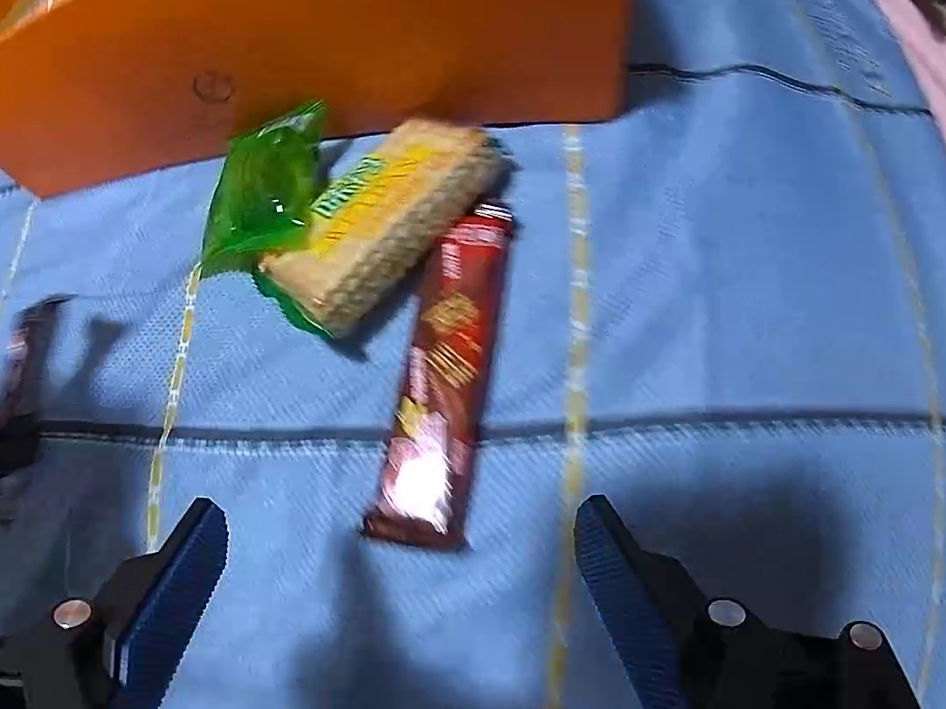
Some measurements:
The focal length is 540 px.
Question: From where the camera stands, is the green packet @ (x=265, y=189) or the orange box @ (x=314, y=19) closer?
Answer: the orange box

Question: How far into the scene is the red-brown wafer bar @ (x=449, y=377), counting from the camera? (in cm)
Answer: approx. 16.8 cm

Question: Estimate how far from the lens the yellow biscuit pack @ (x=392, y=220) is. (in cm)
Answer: approx. 17.8 cm

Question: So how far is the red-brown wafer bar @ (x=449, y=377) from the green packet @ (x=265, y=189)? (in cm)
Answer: approx. 10.1 cm

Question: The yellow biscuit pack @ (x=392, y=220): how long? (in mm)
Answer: approx. 93 mm

